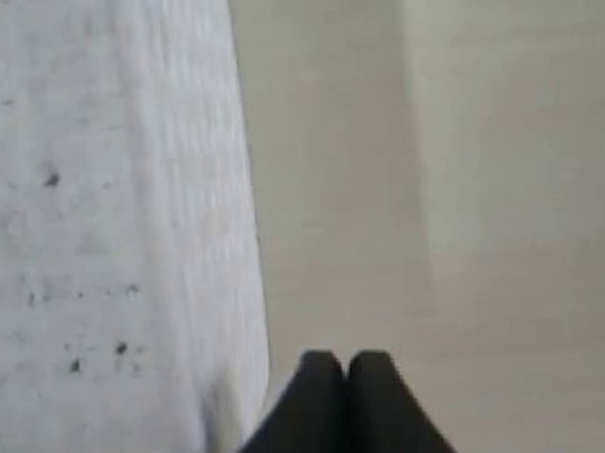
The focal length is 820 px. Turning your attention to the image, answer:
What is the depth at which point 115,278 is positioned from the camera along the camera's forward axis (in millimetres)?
183

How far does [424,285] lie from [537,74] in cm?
5.1

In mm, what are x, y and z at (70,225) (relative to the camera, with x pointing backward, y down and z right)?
(-183, 0, -51)

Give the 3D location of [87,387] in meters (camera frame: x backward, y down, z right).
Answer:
(-0.185, 0.036, -0.048)

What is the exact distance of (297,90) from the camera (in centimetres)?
17.5

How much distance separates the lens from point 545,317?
174mm

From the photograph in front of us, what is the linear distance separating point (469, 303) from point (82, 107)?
0.309ft

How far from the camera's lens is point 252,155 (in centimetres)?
17.7

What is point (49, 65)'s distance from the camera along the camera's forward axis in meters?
0.181

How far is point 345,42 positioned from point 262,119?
24 millimetres

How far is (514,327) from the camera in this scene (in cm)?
17.4

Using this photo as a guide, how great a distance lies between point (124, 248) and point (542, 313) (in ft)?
0.300

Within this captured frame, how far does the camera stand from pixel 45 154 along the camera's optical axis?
0.598 ft

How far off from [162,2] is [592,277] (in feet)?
0.353

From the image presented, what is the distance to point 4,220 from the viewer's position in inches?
7.26

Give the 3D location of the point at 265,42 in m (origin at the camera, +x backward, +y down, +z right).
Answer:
(-0.175, -0.039, -0.008)

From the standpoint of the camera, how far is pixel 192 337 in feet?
0.584

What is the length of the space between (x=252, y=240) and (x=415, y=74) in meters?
0.050

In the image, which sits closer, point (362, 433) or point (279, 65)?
point (362, 433)

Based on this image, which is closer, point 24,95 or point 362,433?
point 362,433

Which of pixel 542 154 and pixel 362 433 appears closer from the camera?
pixel 362 433
